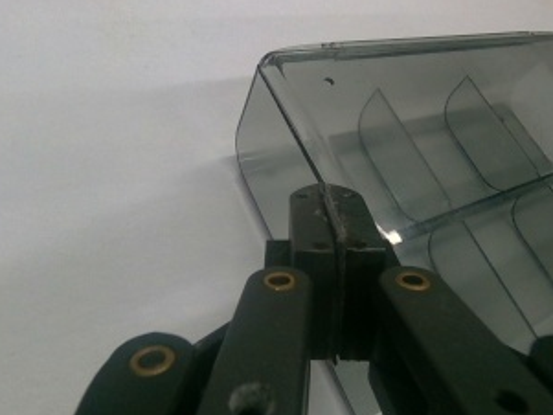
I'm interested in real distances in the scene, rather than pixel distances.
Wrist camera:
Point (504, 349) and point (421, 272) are 0.022 m apart.
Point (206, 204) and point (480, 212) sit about 0.129 m from each other.
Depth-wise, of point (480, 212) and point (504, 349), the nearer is point (504, 349).
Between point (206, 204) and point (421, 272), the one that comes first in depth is point (421, 272).
